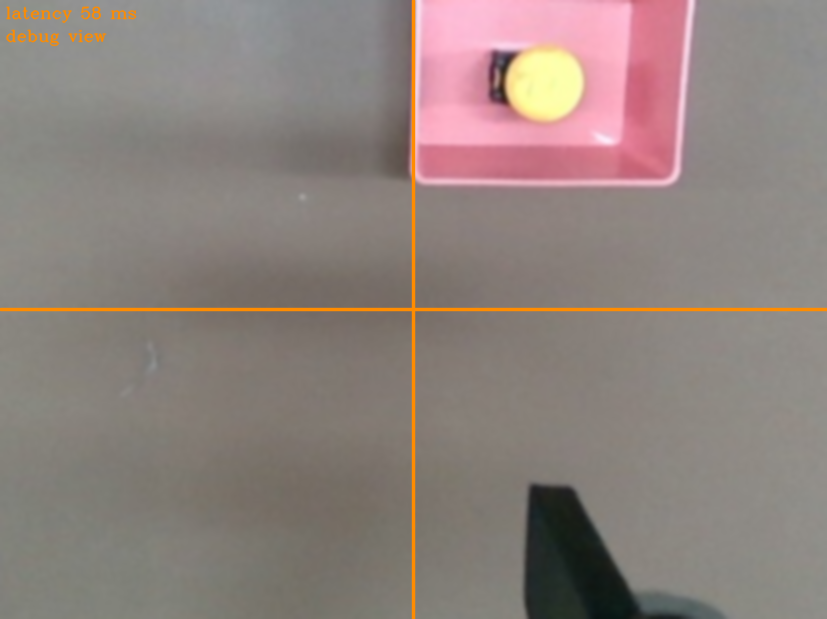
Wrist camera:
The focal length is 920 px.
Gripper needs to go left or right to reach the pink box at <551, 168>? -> right
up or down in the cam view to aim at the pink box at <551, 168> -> up
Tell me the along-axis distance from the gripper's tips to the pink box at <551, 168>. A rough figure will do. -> about 0.35 meters
